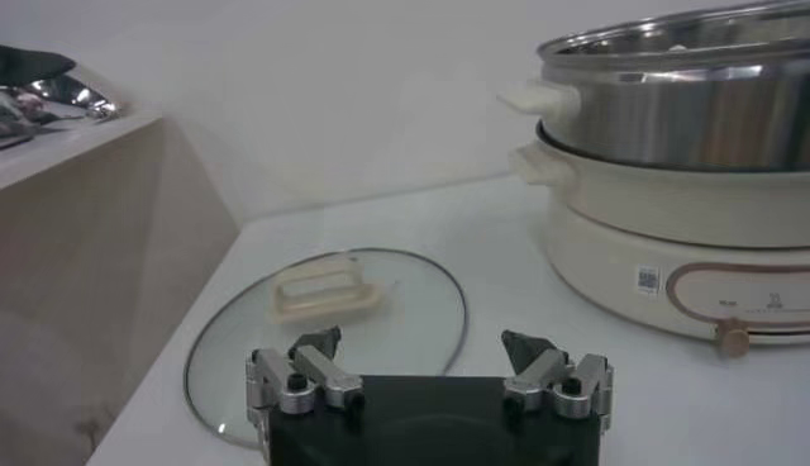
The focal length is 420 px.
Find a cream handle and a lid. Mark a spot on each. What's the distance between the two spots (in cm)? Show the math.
Cream handle: at (356, 295), depth ≈ 40.2 cm
Lid: at (418, 304), depth ≈ 43.2 cm
Offset in the image plane ≈ 6.2 cm
Depth offset = 43.2 − 40.2 = 3.0 cm
Total distance = √(offset in the image plane² + depth offset²) = √(6.2² + 3.0²) = 6.9 cm
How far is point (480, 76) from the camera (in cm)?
63.6
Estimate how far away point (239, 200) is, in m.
0.716
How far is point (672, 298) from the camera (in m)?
0.315
